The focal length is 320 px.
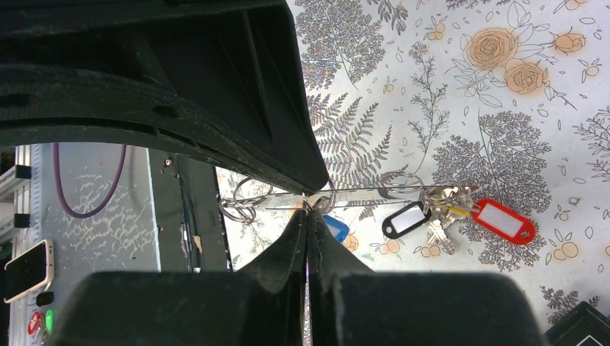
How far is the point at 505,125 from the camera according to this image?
10.45 inches

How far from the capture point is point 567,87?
248mm

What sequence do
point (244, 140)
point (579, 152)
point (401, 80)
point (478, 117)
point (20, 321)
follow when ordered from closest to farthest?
point (244, 140) → point (579, 152) → point (478, 117) → point (401, 80) → point (20, 321)

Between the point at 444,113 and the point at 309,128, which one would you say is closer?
the point at 309,128

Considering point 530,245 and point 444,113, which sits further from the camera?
point 444,113

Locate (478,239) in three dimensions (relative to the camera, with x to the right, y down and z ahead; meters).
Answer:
(0.146, 0.056, 0.262)

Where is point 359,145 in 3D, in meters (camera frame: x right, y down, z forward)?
(0.056, -0.028, 0.328)

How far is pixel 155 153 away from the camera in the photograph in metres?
0.48

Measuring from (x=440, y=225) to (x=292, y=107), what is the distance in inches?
7.98

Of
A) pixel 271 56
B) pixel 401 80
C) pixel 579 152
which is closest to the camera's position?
pixel 271 56

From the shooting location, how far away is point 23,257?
2.025 feet

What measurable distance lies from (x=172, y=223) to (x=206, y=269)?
0.291 feet

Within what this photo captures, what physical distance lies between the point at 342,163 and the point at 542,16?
21.4cm

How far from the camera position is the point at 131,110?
0.09 metres

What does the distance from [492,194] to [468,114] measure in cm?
7.4

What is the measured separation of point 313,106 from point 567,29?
0.773 feet

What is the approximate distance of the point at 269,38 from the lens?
0.13 m

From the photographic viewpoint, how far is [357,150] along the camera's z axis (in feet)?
1.08

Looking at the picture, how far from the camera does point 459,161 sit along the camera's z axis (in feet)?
0.92

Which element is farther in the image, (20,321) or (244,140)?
(20,321)

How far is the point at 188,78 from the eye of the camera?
0.10m

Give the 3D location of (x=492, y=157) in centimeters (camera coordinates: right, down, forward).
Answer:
(16.0, -1.3, 26.7)

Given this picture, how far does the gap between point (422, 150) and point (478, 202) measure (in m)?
0.07
